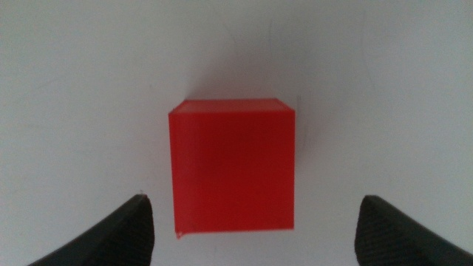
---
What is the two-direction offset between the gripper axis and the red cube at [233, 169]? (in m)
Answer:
Left by 0.007 meters and up by 0.015 meters.
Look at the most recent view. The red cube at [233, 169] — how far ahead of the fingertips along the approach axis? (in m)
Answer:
0.014 meters.
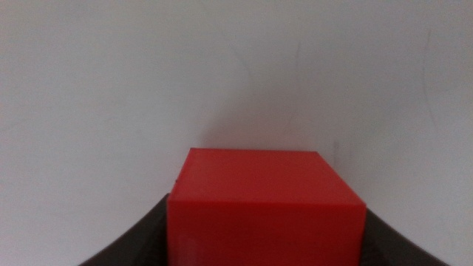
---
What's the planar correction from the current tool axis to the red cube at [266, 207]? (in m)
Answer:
Right by 0.002 meters and up by 0.024 meters.
